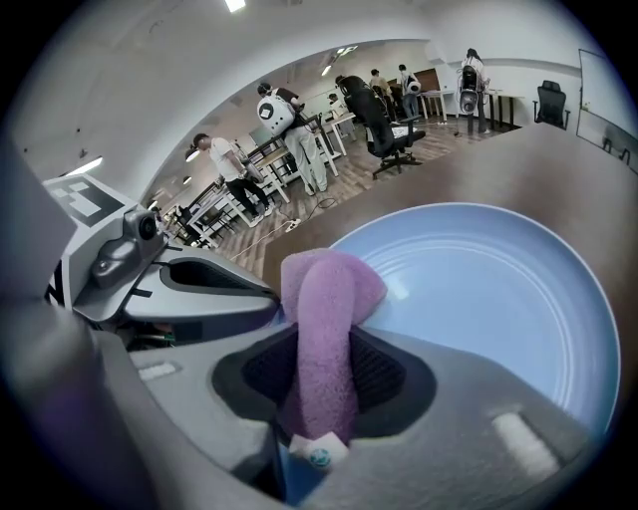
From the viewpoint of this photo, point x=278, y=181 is 309.0 centimetres away.
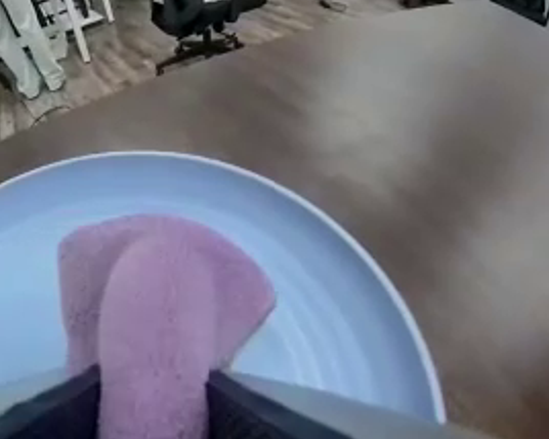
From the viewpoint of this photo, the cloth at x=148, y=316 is 9.1 centimetres away.
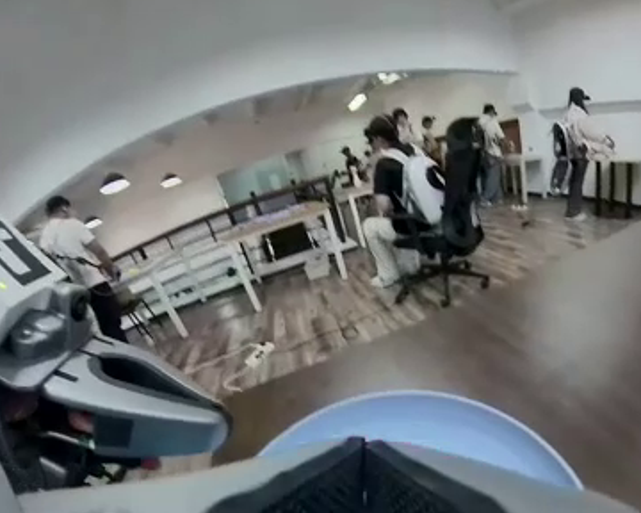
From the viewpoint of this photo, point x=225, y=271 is 377.0 centimetres away.
